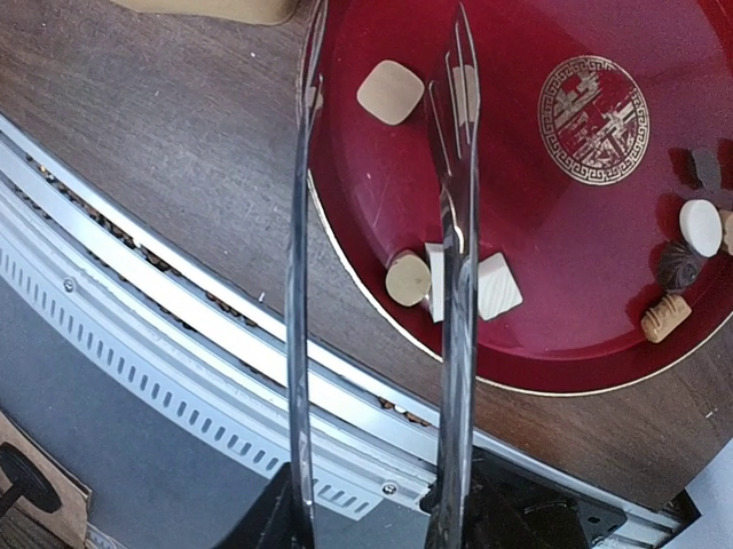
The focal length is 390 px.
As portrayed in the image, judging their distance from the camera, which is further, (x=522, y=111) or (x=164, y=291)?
(x=164, y=291)

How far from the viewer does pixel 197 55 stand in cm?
17.9

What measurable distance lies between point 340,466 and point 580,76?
11.18 inches

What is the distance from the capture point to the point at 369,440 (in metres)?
0.246

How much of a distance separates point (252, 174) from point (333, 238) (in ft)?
0.208

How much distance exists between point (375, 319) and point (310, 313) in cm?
3.7

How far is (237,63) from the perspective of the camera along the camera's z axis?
0.179 metres

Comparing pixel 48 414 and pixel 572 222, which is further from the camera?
pixel 48 414

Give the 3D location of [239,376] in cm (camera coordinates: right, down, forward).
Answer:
(-8.6, 6.8, 23.6)

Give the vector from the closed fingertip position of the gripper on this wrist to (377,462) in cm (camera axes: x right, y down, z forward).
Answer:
(0.2, 7.8, 15.5)

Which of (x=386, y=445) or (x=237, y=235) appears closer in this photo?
(x=237, y=235)

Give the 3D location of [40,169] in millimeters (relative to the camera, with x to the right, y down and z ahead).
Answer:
(-245, -75, 207)

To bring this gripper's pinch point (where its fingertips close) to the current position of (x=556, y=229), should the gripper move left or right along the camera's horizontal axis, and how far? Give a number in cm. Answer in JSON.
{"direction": "right", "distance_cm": 9.6}

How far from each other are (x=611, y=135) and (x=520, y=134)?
0.053m

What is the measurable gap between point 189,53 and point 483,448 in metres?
0.310

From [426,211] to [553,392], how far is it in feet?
0.404

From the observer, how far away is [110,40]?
176 mm

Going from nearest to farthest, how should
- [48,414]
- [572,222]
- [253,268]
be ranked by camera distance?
[572,222]
[253,268]
[48,414]

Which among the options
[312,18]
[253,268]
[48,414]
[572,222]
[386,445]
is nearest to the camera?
[312,18]

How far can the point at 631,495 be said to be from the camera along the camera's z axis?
25.3 centimetres

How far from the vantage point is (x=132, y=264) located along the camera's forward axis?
0.719 feet

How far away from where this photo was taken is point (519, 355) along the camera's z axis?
0.698 feet

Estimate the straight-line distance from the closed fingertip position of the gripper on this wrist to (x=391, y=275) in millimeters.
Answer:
109

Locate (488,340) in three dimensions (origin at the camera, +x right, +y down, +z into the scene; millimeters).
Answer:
(66, 39, 213)

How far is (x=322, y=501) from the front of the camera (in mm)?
262

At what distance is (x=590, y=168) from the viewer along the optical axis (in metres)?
0.178

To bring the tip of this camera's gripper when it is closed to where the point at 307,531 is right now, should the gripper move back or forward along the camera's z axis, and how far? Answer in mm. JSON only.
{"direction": "back", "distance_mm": 19}
